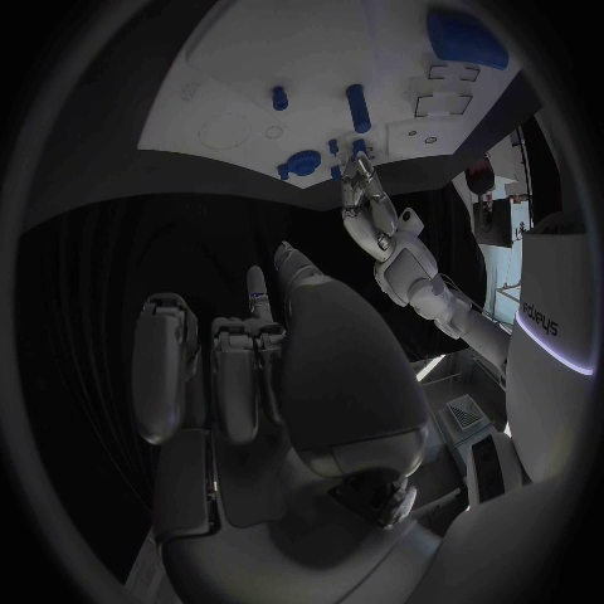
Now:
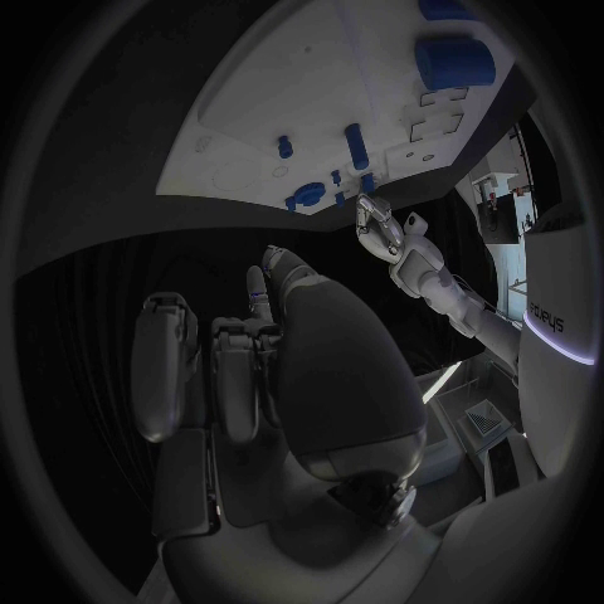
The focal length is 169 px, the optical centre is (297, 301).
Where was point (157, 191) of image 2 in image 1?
[139, 146]
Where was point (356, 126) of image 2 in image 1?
[359, 87]
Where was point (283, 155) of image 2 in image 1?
[277, 106]
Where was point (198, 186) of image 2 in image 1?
[183, 142]
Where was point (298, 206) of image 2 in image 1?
[291, 176]
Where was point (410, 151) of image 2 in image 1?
[413, 130]
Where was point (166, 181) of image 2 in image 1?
[149, 134]
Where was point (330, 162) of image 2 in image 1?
[328, 128]
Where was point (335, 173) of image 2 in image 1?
[332, 141]
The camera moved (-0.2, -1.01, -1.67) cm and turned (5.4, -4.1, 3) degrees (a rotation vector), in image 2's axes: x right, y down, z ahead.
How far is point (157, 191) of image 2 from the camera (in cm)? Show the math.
In image 1: (139, 146)
Lens distortion: too large to triangulate
Depth ≈ 14.2 cm
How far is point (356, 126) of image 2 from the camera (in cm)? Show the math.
In image 1: (359, 87)
Lens distortion: too large to triangulate
Depth ≈ 12.7 cm
